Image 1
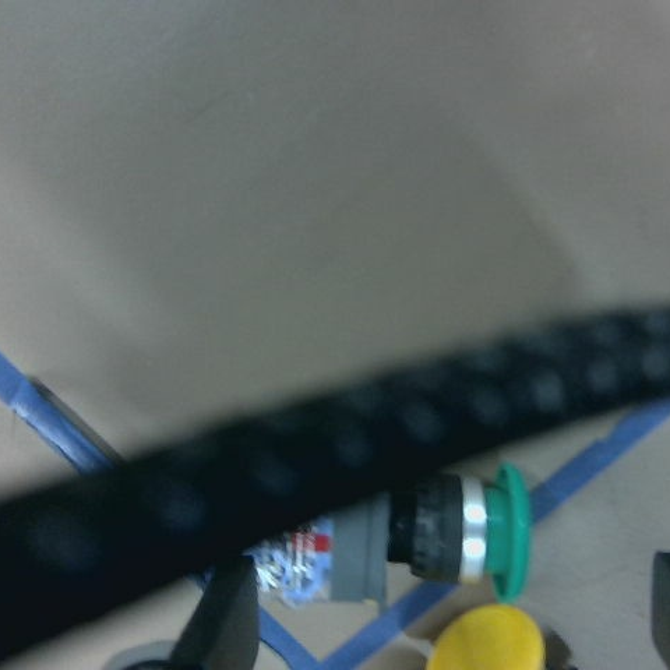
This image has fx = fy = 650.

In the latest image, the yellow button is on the right.
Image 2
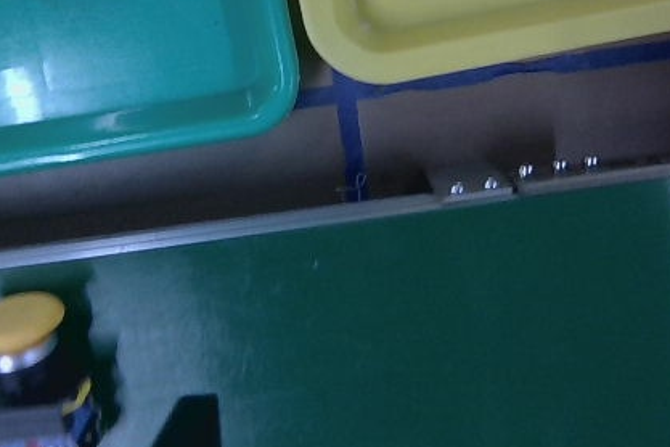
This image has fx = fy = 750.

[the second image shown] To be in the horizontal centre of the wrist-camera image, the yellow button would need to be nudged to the right.
